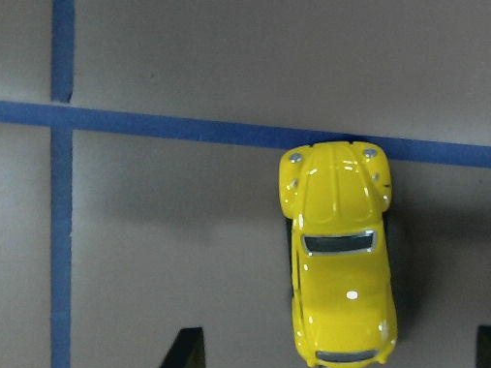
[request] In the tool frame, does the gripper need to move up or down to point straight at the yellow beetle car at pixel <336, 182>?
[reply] Up.
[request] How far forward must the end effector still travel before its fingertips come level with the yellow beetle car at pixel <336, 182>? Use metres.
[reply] 0.031 metres.
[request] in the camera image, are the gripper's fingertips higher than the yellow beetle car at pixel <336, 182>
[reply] No.
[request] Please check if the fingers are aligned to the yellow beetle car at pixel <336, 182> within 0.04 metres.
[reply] No.
